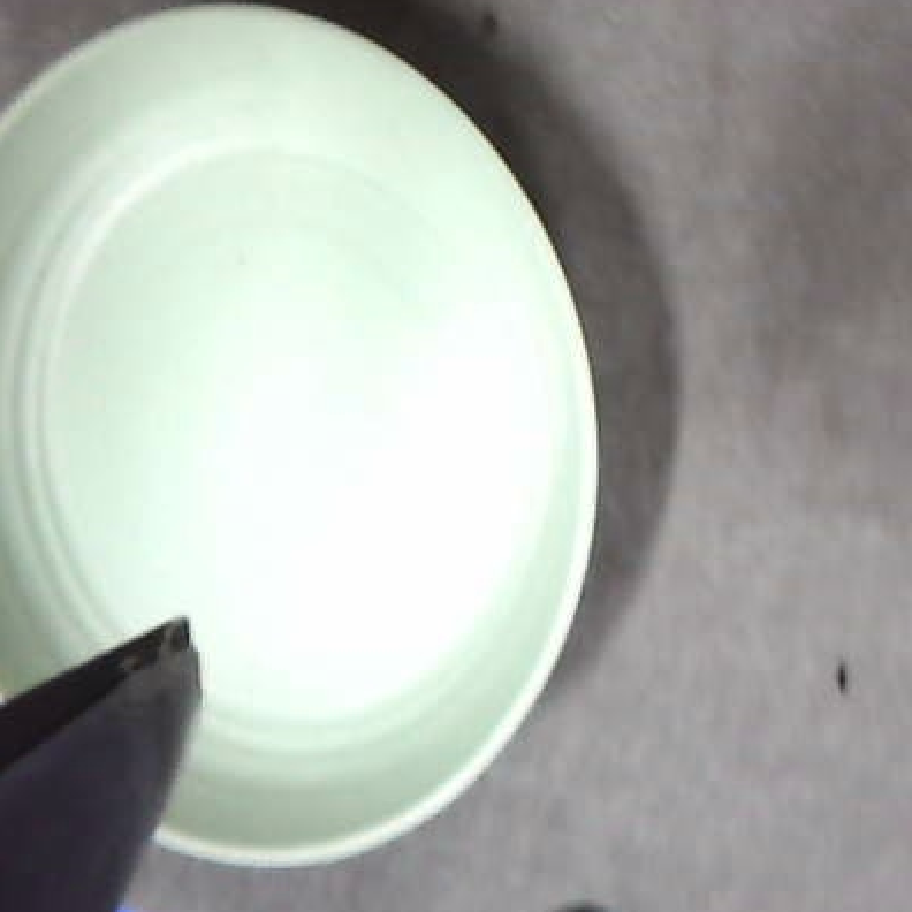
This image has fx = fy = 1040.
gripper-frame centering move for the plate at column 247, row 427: 83mm left and 22mm down
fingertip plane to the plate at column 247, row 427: 141mm
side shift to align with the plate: 83mm left
